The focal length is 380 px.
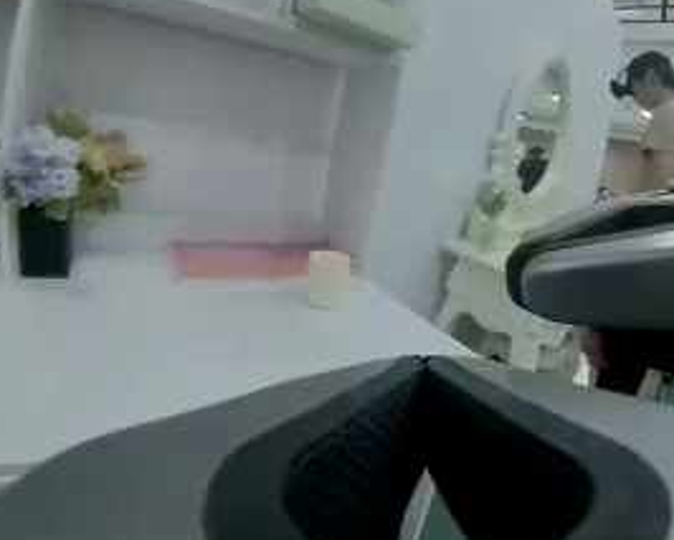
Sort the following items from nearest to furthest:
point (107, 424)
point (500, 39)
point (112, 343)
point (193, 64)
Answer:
point (107, 424)
point (112, 343)
point (193, 64)
point (500, 39)

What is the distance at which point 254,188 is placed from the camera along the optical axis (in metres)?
0.942

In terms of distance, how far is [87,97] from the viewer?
68.6 cm

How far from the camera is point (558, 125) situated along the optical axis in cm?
154.3

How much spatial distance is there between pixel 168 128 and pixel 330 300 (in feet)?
1.653

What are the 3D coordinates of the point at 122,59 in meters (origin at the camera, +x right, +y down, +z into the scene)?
(-0.459, -0.398, 0.685)

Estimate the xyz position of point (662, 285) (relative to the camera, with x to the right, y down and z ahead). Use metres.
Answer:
(0.102, 0.010, 0.097)

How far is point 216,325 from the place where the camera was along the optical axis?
2.091 ft

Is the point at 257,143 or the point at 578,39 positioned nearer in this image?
the point at 257,143

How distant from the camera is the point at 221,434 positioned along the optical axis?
8.1cm

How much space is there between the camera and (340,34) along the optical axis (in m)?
0.642

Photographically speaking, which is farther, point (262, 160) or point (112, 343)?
point (262, 160)

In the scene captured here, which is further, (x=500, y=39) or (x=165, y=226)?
(x=500, y=39)

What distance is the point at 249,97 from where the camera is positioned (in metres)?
0.842

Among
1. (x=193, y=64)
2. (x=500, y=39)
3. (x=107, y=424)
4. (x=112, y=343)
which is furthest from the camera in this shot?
(x=500, y=39)

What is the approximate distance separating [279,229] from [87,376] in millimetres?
628

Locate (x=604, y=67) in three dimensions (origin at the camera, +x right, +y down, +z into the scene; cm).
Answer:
(146.9, -108.4, 158.3)

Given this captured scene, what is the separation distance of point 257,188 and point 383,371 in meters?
0.894

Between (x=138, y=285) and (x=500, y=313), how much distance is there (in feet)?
3.344

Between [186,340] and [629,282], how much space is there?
58.1 cm

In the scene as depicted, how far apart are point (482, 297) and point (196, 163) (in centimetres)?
96.1

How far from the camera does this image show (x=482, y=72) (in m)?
1.141

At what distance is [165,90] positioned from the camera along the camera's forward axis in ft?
2.464
